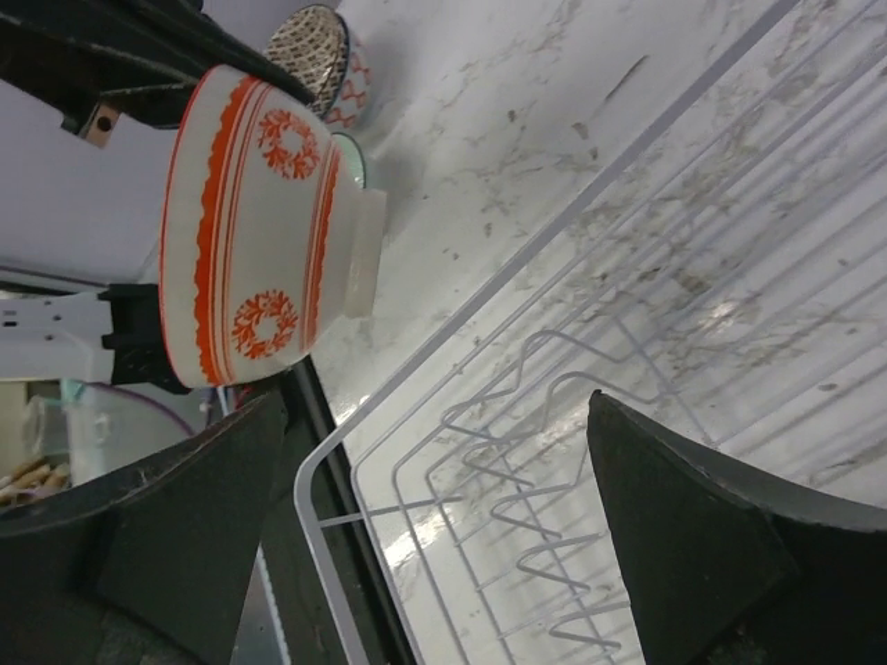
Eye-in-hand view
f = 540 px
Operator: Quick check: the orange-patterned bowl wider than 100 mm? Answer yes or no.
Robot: no
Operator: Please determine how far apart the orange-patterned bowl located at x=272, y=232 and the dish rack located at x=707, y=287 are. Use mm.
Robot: It comes to 237 mm.
